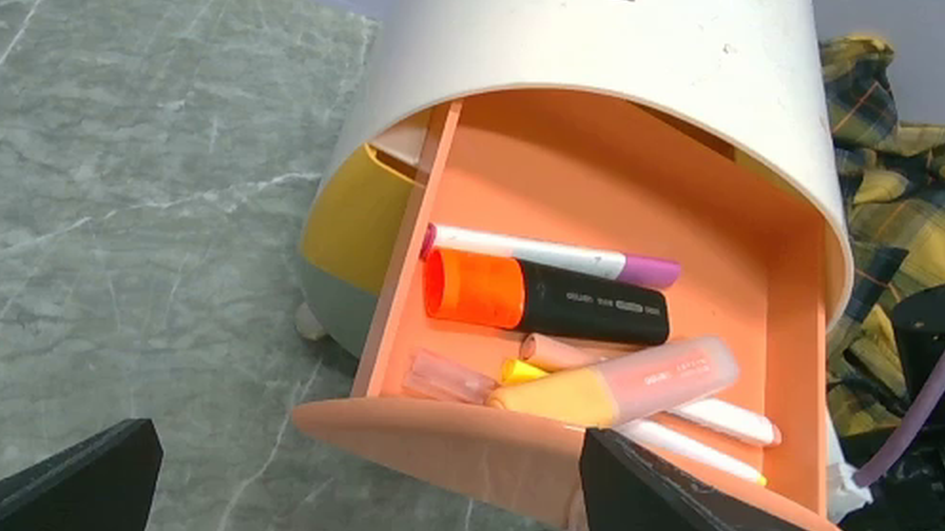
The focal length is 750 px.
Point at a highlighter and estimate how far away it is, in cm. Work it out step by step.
Position in the image: (502, 292)
Opposite edges: (542, 332), (551, 268)
Size in the image = sqrt((551 - 542)^2 + (332 - 268)^2) = 65 px
Actual size: about 2.5 cm
Distance = focal length * actual size / size in the image = 750 * 2.5 / 65 = 28.8 cm
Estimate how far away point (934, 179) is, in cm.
67.8
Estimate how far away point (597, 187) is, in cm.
31.9
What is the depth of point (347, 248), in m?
0.329
